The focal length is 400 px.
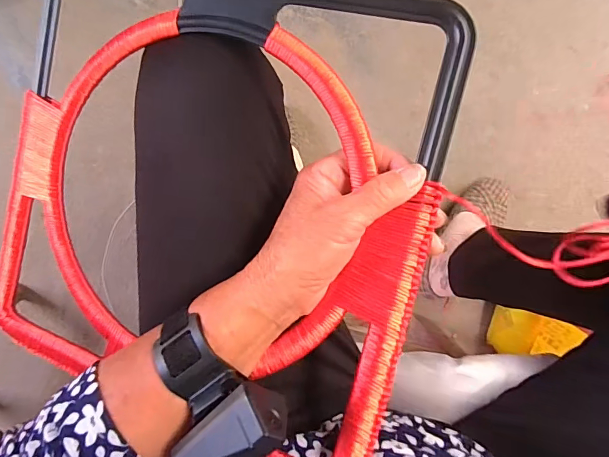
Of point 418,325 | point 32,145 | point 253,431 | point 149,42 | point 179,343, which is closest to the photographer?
point 253,431

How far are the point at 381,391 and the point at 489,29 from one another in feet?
2.456

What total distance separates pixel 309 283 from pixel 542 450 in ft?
0.983

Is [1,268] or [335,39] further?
[335,39]

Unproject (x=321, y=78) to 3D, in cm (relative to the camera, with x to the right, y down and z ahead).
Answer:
(1.1, -10.1, 26.0)

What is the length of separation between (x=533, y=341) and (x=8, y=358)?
3.650 ft

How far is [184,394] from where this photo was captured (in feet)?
0.837

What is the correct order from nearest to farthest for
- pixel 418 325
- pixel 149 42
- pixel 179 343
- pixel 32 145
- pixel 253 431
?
pixel 253 431 < pixel 179 343 < pixel 149 42 < pixel 32 145 < pixel 418 325

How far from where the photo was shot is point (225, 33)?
0.890 ft

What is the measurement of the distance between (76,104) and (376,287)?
0.888ft

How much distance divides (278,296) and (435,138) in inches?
5.42

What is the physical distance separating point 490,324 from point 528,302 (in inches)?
10.68

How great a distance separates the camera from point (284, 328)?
28.6 cm

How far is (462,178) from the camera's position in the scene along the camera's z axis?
2.550 ft

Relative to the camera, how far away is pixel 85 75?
293 mm

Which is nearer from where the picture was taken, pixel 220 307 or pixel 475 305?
pixel 220 307

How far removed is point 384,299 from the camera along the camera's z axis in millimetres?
275

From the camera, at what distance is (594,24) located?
2.514 feet

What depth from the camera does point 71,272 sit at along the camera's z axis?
33.2 cm

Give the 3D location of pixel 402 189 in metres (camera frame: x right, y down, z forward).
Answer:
(0.058, -0.025, 0.248)

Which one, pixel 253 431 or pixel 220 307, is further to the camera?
pixel 220 307

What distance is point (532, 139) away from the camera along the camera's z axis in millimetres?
773

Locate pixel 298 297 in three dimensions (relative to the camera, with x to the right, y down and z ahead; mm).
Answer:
(-5, 41, 260)
